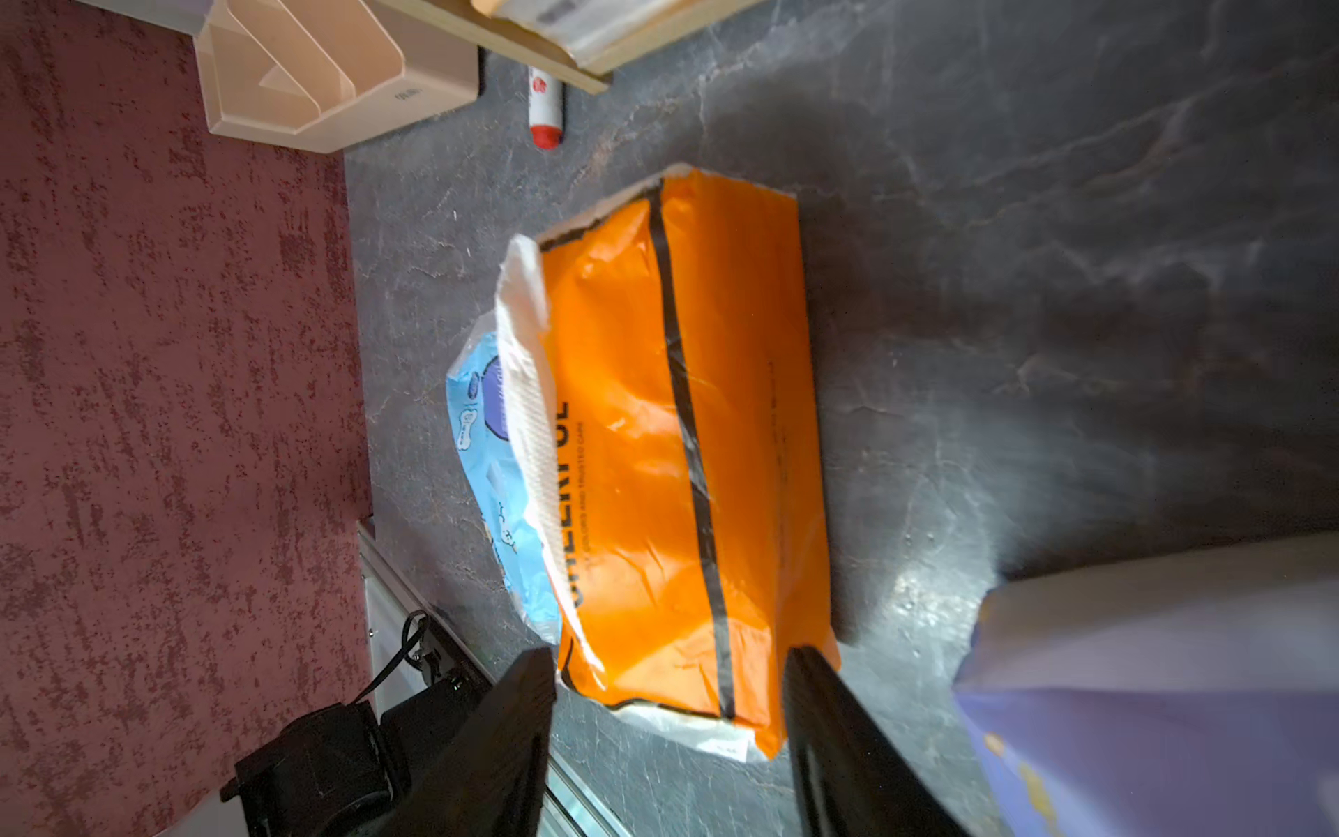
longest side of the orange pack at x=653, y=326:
150 mm
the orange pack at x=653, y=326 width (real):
94 mm
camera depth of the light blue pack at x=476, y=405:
247 mm
